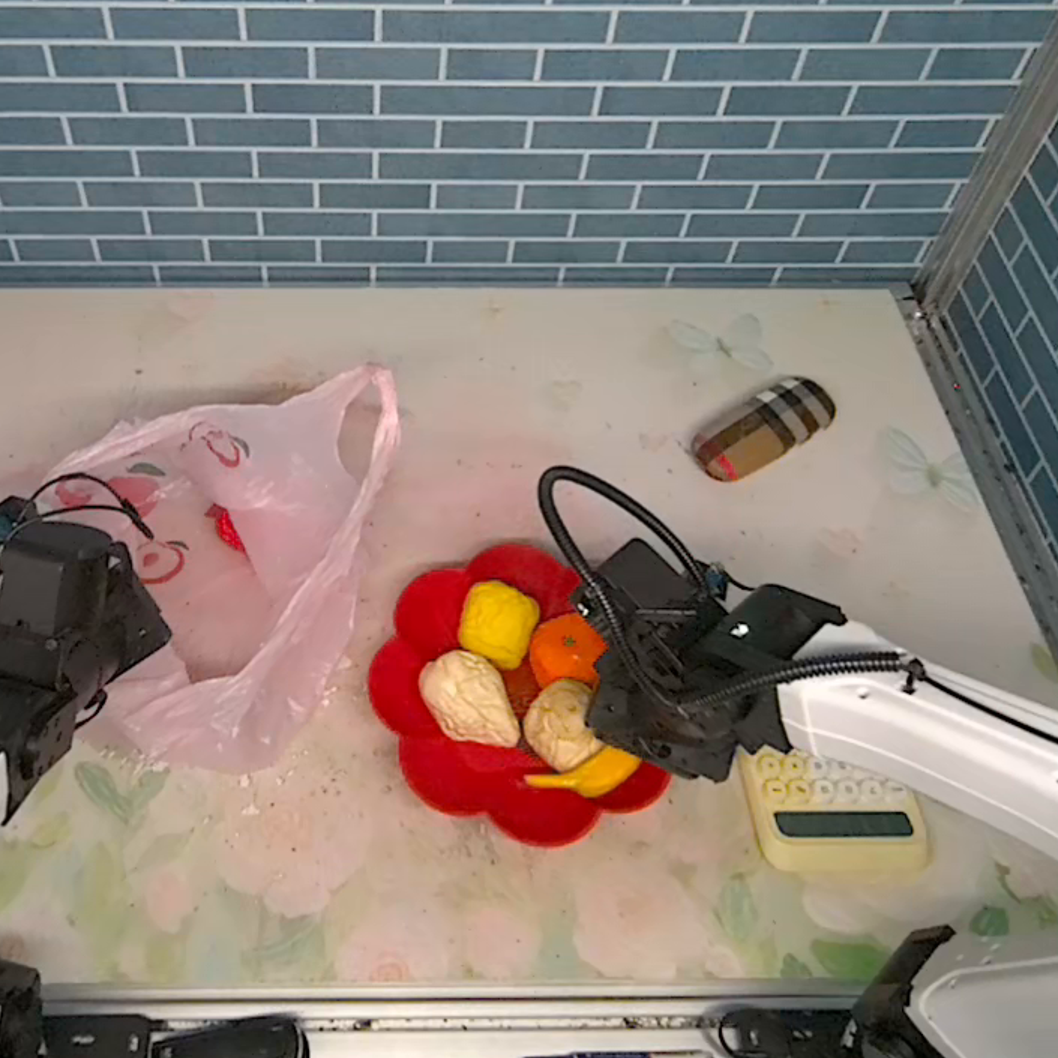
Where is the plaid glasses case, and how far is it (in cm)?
(790, 410), 108.8 cm
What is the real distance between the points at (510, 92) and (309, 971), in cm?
77.9
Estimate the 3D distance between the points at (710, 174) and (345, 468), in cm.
52.7
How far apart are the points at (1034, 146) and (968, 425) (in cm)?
29.1
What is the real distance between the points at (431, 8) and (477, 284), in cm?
33.9
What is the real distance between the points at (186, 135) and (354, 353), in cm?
28.6
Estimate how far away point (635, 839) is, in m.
0.855
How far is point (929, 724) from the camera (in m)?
0.529
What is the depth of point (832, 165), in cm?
114.6
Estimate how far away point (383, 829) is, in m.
0.866
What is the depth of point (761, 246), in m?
1.235
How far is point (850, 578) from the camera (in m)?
1.011
